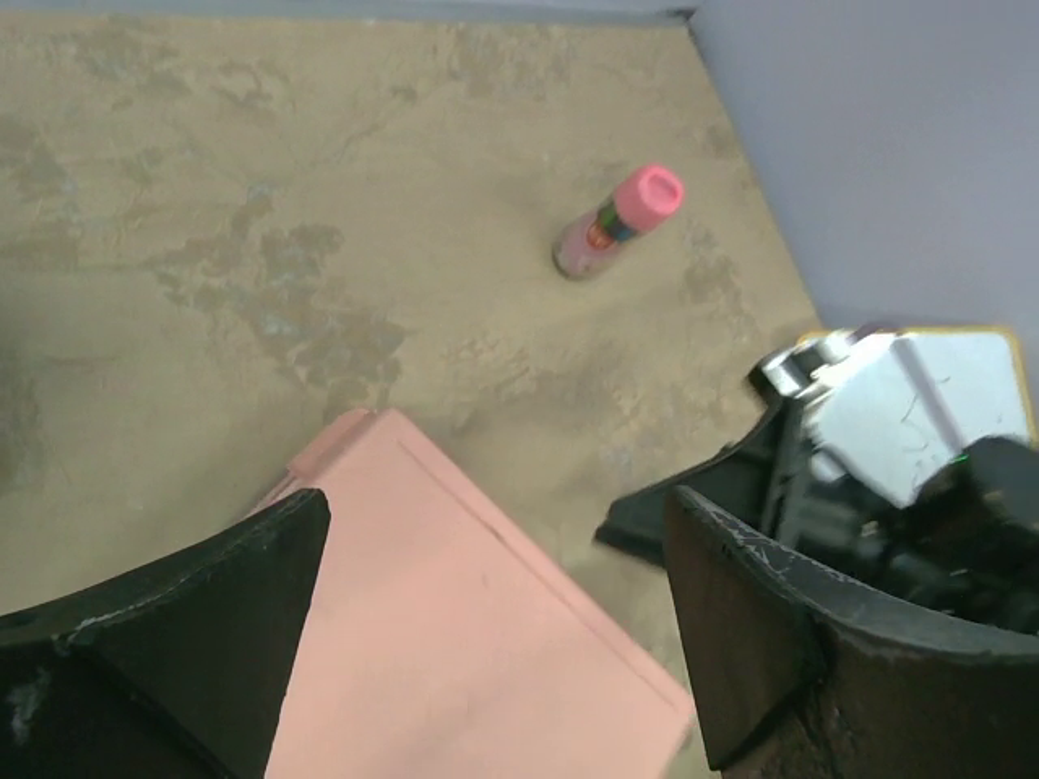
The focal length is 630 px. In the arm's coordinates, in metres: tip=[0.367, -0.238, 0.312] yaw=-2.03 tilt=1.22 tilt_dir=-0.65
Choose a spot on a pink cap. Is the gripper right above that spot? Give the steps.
Pink cap: pixel (651, 193)
Going straight down, the gripper lands at: (293, 575)
Error right in the image ≈ 0.196 m
Error up in the image ≈ 0.265 m
Image right, in the arm's axes = (cos(yaw), sin(yaw)) = (cos(-2.03), sin(-2.03)) = (-0.443, -0.896)
Image up, in the arm's axes = (-sin(yaw), cos(yaw)) = (0.896, -0.443)
Move = error right × image right + error up × image up = 0.196 × (-0.443, -0.896) + 0.265 × (0.896, -0.443) = (0.151, -0.293) m
Target = tip + move = (0.367, -0.238) + (0.151, -0.293) = (0.518, -0.531) m
Length of the move = √(0.151² + (-0.293)²) = 0.330 m
Lined up (within 0.02 m)? 0.330 ≥ 0.02, so no
